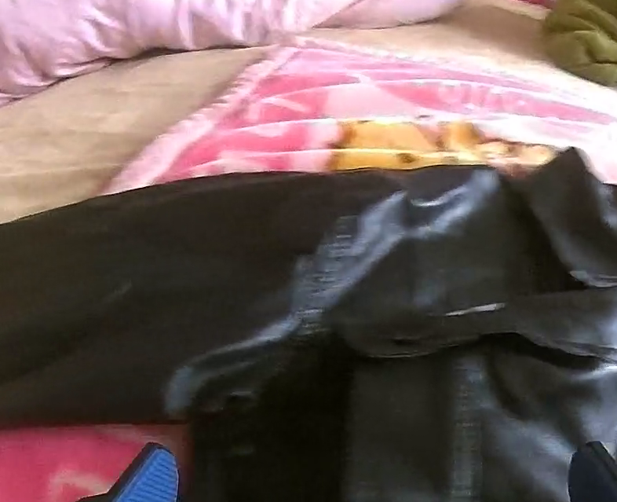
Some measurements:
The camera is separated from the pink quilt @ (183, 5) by 560mm.
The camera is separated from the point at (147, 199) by 278mm.
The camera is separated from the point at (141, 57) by 633mm.
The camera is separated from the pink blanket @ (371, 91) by 438mm.
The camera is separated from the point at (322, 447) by 159mm.
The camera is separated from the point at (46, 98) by 546mm.
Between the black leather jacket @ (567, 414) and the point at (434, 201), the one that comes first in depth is the black leather jacket @ (567, 414).
